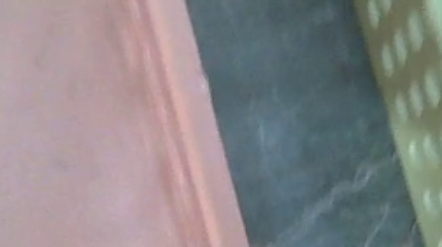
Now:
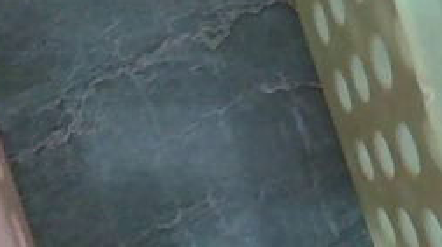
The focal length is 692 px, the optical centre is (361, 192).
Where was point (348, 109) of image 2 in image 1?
[376, 25]
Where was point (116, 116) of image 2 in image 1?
[211, 31]
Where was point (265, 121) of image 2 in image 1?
[315, 42]
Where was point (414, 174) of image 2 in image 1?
[419, 49]
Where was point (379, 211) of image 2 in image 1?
[397, 97]
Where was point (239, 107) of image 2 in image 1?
[297, 30]
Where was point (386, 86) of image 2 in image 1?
out of view
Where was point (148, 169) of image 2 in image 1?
[231, 69]
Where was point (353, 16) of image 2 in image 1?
out of view
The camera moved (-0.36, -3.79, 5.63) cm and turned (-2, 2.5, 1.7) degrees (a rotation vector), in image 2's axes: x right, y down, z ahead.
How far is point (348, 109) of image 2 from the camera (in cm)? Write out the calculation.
In image 1: (376, 25)
Lens distortion: small
Without the rotation = (376, 25) rotated by (2, -2.5, -1.7) degrees = (340, -1)
Shift in y = -1 - 109 = -110 px
Pixels from centre = -1 - 192 = -193 px
Depth = (focal length * move down - pixels from centre * move ahead) / shift = (692 * (-3.79) - (-193) * 5.63) / (-110) = (-2622.68 - (-1086.59)) / (-110) = -1536.09 / (-110) = 14.0 cm
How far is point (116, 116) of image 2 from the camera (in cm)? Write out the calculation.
In image 1: (211, 31)
Lens distortion: small
Without the rotation = (211, 31) rotated by (2, -2.5, -1.7) degrees = (172, 9)
Shift in y = 9 - 116 = -107 px
Pixels from centre = 9 - 192 = -183 px
Depth = (focal length * move down - pixels from centre * move ahead) / shift = (692 * (-3.79) - (-183) * 5.63) / (-107) = (-2622.68 - (-1030.29)) / (-107) = -1592.39 / (-107) = 14.9 cm
